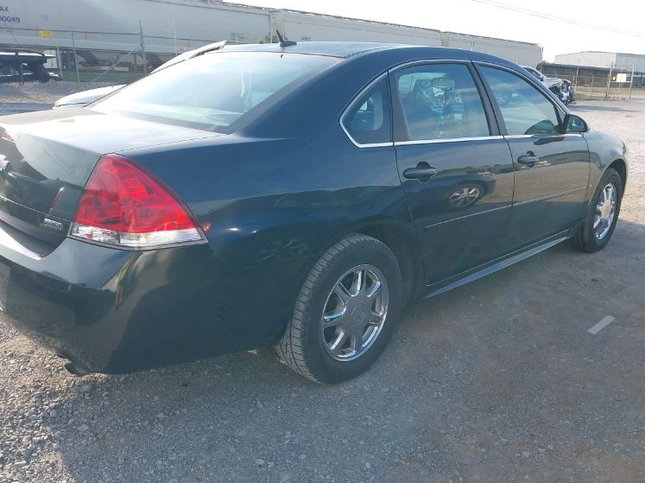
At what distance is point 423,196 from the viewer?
9.91 feet

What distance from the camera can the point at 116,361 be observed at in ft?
7.32

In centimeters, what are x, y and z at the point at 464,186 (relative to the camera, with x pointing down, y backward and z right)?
(-32, -327, 82)

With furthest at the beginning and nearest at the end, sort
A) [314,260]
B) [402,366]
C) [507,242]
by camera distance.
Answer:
[507,242] > [402,366] > [314,260]

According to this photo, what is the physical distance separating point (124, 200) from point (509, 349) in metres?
2.34

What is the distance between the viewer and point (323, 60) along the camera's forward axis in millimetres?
2983

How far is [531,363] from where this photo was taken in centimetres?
319

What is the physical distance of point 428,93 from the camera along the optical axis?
3.28m

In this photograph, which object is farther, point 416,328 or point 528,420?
point 416,328

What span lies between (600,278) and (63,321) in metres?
3.93

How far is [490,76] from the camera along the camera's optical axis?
372 cm

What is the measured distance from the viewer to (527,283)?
435cm

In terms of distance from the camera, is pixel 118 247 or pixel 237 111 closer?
pixel 118 247

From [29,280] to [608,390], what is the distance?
279cm

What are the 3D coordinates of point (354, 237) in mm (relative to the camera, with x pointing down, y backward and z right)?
(-21, -2783, 157)

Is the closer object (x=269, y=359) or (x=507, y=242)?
(x=269, y=359)

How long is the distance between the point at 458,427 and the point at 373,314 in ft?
2.29

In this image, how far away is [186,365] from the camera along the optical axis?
305 cm

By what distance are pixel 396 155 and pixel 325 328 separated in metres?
0.95

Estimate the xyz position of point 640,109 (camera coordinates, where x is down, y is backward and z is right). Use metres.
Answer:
(-6.85, -29.19, 16.48)

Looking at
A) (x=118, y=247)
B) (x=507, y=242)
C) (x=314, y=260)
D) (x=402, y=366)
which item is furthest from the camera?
(x=507, y=242)

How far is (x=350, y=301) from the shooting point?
2851 mm

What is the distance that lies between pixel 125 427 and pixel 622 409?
2354 mm
